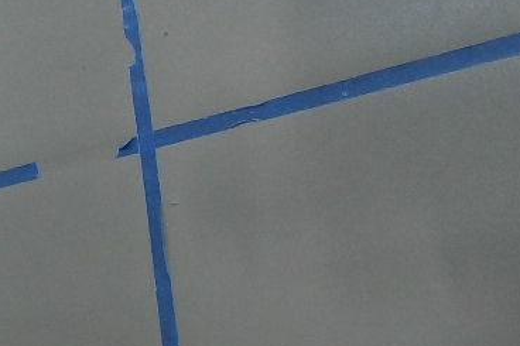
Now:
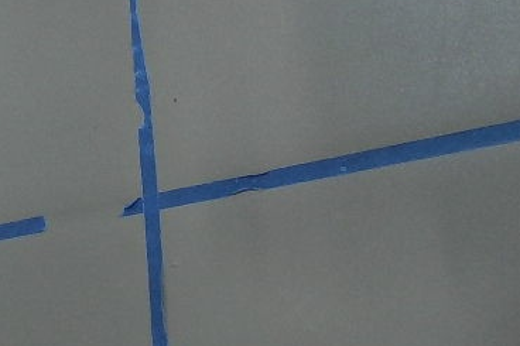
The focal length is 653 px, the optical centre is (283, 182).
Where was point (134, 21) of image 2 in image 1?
out of view
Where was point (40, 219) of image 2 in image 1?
[32, 166]
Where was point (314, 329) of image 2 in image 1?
[321, 260]
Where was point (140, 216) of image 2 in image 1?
[136, 156]
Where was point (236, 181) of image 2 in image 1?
[233, 113]
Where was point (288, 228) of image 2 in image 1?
[290, 158]
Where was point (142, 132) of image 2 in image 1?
[132, 69]
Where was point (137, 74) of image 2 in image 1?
[125, 9]
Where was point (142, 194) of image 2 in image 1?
[136, 133]
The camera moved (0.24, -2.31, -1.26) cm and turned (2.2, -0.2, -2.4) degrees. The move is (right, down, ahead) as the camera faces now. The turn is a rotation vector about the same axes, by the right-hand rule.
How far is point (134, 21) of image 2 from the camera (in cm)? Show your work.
In image 1: out of view, so can't triangulate
Depth ~ 39.6 cm
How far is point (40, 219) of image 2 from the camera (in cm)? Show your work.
In image 1: (32, 166)
Lens distortion: small
With the camera's turn undone = (32, 166) rotated by (-2.2, 0.2, 2.4) degrees = (35, 181)
Shift in y = 181 - 219 = -38 px
Pixels from centre = 181 - 182 = -1 px
Depth = (focal length * move down - pixels from centre * move ahead) / shift = (653 * (-2.31) - (-1) * (-1.26)) / (-38) = (-1508.43 - 1.26) / (-38) = -1509.69 / (-38) = 39.7 cm
